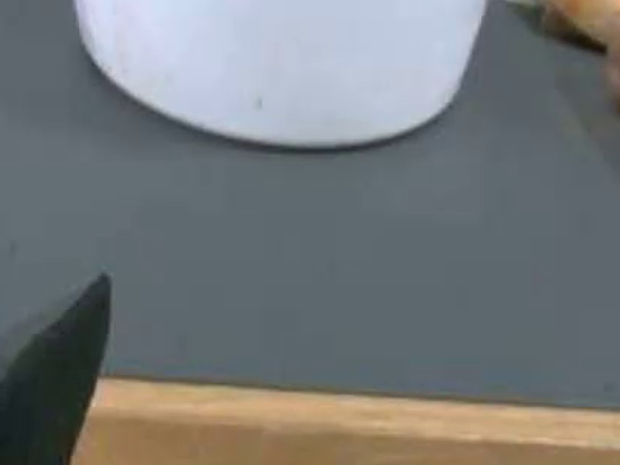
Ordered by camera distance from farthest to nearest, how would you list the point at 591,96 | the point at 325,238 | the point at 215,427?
the point at 591,96 > the point at 325,238 > the point at 215,427

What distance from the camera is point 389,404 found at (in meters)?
0.233

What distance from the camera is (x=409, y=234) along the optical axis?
29.6cm

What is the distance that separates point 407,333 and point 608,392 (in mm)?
70

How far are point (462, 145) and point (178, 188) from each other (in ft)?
0.442

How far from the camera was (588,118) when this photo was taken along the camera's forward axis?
15.17 inches

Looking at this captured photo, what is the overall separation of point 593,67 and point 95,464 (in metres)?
0.333

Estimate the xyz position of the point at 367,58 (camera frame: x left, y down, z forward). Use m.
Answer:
(-0.024, -0.053, 0.310)

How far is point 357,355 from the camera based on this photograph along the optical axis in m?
0.246

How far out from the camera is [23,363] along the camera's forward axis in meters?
0.098

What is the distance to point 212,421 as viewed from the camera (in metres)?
0.225

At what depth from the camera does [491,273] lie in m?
0.285

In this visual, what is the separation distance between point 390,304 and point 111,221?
10.7 cm

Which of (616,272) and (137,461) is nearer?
(137,461)

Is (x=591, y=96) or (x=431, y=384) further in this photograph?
(x=591, y=96)

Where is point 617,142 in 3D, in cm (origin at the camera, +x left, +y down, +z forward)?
(-15.5, -3.3, 37.0)

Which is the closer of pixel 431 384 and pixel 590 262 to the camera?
pixel 431 384

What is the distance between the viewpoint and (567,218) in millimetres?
318

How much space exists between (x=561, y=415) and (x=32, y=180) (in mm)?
207

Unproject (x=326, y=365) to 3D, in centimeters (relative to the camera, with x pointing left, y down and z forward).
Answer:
(-0.6, 3.3, 24.1)

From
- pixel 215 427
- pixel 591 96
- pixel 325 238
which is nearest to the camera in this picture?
pixel 215 427

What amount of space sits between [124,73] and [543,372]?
199 millimetres

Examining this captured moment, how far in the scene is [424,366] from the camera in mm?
246
